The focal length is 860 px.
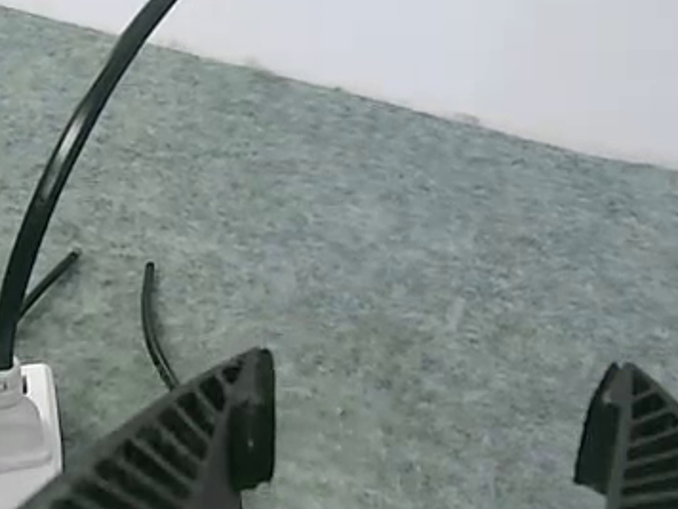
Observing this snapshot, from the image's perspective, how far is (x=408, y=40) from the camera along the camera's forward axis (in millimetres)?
463

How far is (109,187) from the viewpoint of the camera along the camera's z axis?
0.38m

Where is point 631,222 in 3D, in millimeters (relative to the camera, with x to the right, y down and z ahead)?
(145, -16, 425)

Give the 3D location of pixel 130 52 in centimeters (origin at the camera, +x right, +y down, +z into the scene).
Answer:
(-4.9, -4.7, 19.7)

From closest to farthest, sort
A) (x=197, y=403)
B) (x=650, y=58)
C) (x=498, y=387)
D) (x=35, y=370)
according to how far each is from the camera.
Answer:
(x=197, y=403)
(x=35, y=370)
(x=498, y=387)
(x=650, y=58)

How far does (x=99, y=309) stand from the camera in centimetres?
32.2

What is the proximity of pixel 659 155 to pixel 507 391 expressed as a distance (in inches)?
8.42

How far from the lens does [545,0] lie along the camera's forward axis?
43.3 centimetres

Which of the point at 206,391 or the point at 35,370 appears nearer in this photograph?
the point at 206,391

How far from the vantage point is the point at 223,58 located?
1.623 ft

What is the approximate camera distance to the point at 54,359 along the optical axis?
300 mm

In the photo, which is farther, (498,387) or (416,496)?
(498,387)

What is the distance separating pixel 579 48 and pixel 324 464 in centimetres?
27.1

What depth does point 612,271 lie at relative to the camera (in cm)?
39.1

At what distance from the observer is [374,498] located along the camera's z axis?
0.28 meters

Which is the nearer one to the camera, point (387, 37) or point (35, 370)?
point (35, 370)

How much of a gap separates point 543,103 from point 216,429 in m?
0.40

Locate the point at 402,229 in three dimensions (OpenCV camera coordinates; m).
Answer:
(0.029, -0.011, 0.391)

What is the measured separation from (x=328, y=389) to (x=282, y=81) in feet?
0.75

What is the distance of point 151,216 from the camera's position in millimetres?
370

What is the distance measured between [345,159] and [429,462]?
0.605 ft

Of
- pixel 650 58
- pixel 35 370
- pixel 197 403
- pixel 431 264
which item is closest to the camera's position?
pixel 197 403

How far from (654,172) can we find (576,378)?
0.593ft
